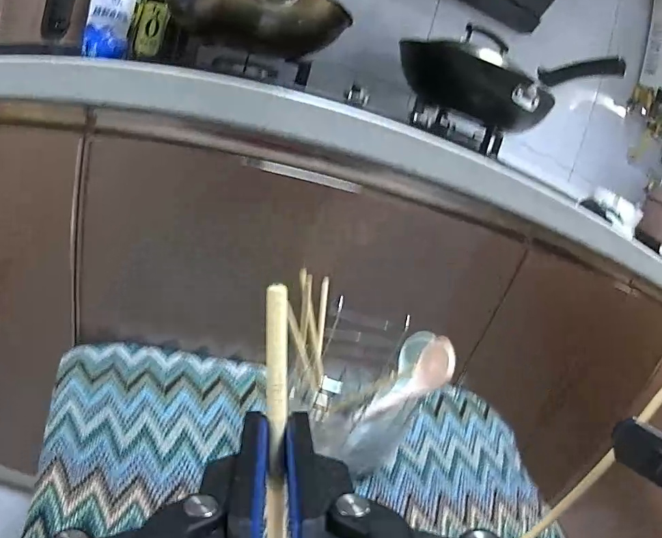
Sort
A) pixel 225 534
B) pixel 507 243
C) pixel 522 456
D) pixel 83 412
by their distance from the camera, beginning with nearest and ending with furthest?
pixel 225 534 < pixel 83 412 < pixel 507 243 < pixel 522 456

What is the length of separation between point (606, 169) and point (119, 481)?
5.022 ft

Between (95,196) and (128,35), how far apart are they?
38.6 cm

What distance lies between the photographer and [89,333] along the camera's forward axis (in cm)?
48.1

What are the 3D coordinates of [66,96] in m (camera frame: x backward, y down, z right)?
(-0.348, -0.189, -0.266)

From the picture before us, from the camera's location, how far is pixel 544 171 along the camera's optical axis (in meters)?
1.145

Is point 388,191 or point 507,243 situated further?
point 507,243

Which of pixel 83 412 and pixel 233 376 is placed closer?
pixel 83 412

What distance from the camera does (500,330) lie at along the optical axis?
60.4 centimetres

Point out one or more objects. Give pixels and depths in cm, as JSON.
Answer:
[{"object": "wok", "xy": [256, 3], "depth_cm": 49.8}, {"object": "bamboo chopstick", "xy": [277, 344], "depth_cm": 12.6}, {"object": "zigzag cloth", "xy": [147, 421], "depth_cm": 39.3}, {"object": "black pan", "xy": [475, 71], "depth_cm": 62.4}]

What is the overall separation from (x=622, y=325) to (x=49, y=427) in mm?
925

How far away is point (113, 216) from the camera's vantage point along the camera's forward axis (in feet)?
1.386

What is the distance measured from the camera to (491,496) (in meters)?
0.439

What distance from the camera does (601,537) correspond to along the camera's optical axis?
2.500ft

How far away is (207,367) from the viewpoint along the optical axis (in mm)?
506

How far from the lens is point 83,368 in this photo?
0.417 m

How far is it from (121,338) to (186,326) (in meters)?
0.092

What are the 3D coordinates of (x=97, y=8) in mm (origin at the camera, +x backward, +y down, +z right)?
(-474, -411, -333)
